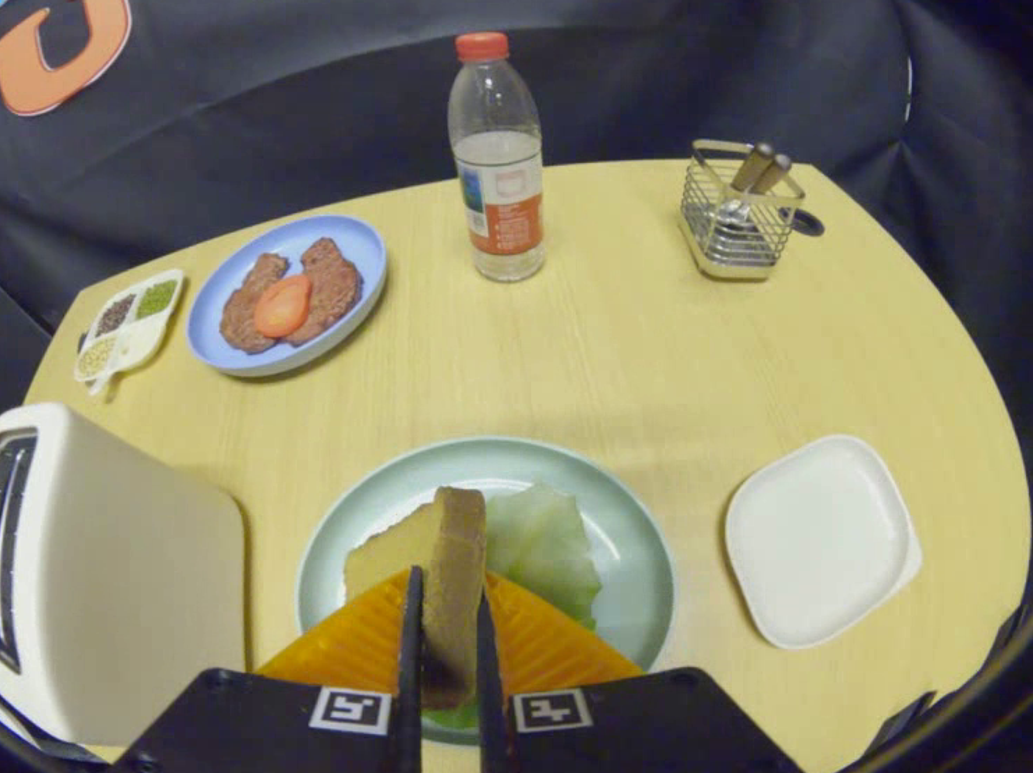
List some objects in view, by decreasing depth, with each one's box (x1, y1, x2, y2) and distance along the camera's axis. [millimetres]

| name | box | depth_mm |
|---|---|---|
| blue plate | [185, 214, 388, 377] | 417 |
| white divided dish | [74, 269, 185, 396] | 400 |
| brown meat patty | [284, 237, 362, 345] | 388 |
| brown meat patty | [220, 252, 289, 354] | 379 |
| tomato slice | [254, 274, 312, 338] | 369 |
| metal wire basket | [679, 139, 804, 280] | 311 |
| plastic bottle | [447, 32, 545, 281] | 241 |
| light green plate | [296, 436, 675, 744] | 196 |

